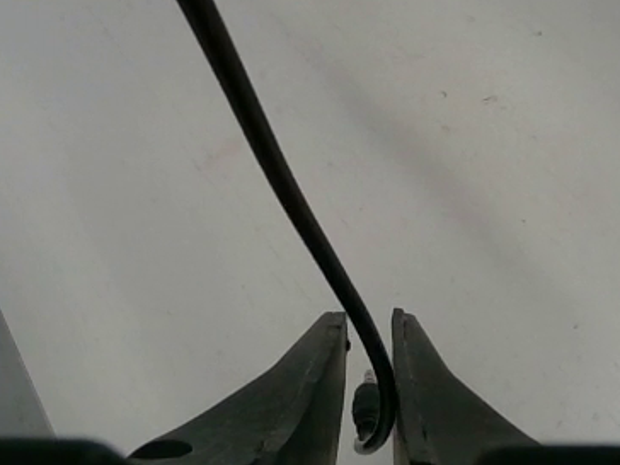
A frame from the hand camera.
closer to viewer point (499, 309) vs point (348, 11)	Point (499, 309).
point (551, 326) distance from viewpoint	0.22 m.
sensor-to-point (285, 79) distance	0.30 m.
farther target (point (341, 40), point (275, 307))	Point (341, 40).
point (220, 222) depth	0.26 m.
